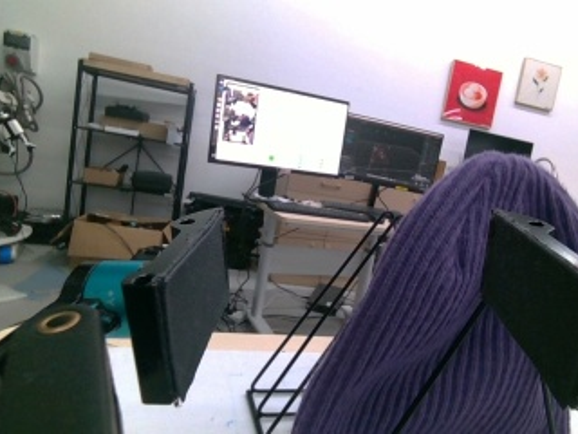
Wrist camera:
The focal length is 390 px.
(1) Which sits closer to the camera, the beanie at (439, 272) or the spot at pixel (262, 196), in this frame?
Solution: The beanie at (439, 272)
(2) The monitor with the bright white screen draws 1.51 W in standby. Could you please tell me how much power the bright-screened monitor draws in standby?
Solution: 1.51 W
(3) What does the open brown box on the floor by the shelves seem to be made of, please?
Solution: Cardboard
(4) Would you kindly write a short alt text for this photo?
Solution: A robot gripper's black jaws reach around a purple knit item in a workroom with monitors and shelves.
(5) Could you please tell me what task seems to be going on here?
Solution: A gripper seems to be handling a purple ribbed knit item by a black wire stand.
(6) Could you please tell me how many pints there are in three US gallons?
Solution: 24 US pints
